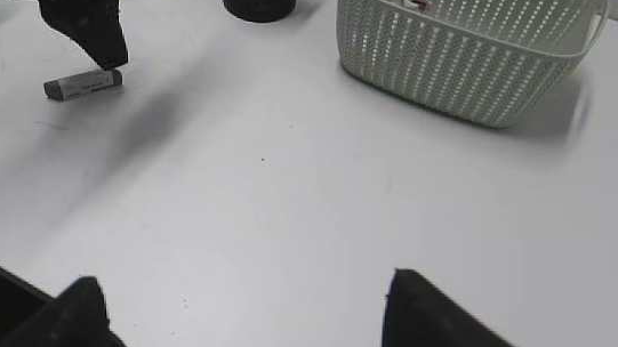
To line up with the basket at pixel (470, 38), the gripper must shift right.
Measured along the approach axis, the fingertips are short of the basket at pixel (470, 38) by 0.33 metres.
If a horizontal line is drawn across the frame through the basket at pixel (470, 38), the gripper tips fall below it.
